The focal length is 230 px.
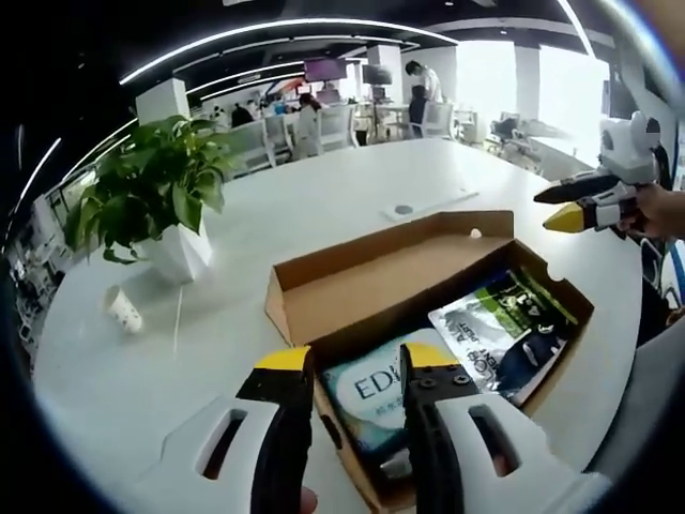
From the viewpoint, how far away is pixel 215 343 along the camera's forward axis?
26.1cm

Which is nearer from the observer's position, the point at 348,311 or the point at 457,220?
the point at 348,311

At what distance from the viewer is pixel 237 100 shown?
4.133 meters

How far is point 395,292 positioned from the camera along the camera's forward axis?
0.813ft

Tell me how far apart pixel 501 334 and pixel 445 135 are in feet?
10.510

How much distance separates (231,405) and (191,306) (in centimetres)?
35.7

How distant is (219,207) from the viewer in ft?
1.149

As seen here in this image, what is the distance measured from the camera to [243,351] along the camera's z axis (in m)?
0.254

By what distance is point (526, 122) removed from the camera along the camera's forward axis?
273.4 cm

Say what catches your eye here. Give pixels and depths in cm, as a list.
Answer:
- blue-and-white pouch [375, 391]: 15.9 cm
- silver-and-green pouch [492, 332]: 18.4 cm
- white table [321, 214]: 50.8 cm

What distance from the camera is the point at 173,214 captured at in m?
0.275

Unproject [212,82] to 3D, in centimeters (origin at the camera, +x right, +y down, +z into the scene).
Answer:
(-332.8, -395.8, 350.9)

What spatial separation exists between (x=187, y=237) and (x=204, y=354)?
205mm

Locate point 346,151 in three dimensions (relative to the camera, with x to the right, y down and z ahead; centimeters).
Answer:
(-2.7, -43.1, 93.5)

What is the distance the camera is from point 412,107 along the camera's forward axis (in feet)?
8.412

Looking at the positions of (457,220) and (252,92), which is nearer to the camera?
(457,220)

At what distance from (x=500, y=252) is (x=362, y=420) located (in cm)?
24.5

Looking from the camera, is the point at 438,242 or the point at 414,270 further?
the point at 438,242
